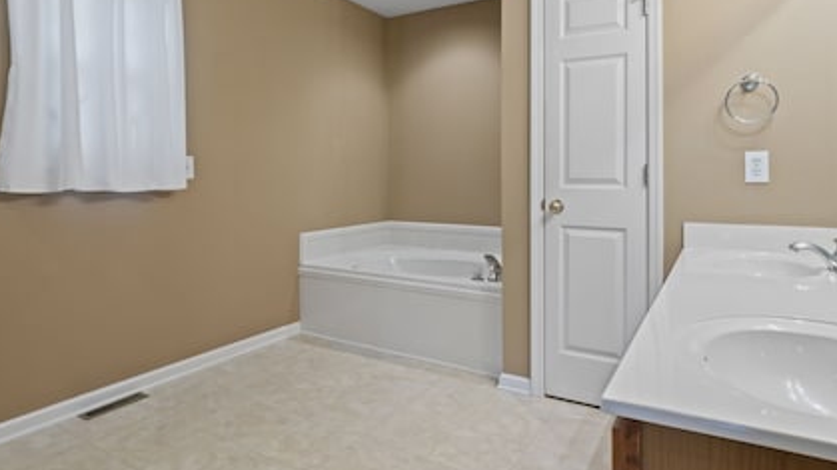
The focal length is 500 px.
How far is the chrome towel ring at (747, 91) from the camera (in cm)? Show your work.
Edge pixels: (722, 99), (781, 99)
Physical size ≈ 23.8 cm
Size in pixels = 781 - 722 = 59 px
Depth = focal length * physical size / size in pixels = 500 * 23.8 / 59 = 201.7 cm
